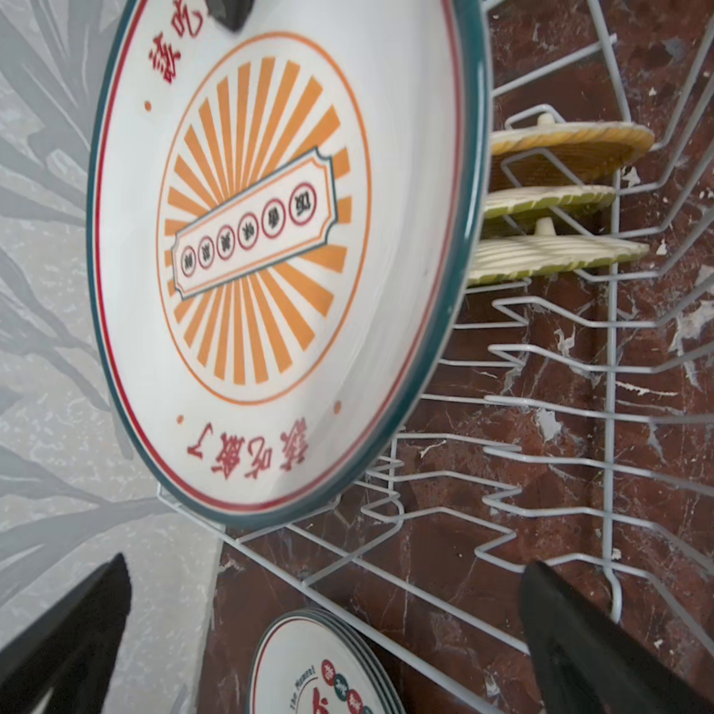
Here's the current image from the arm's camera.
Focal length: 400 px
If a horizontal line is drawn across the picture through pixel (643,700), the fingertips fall above it.
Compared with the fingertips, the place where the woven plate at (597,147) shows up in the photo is higher.
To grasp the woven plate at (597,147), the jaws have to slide right.
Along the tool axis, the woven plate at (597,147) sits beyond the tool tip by 137 mm.
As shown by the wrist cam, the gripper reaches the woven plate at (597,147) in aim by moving up.
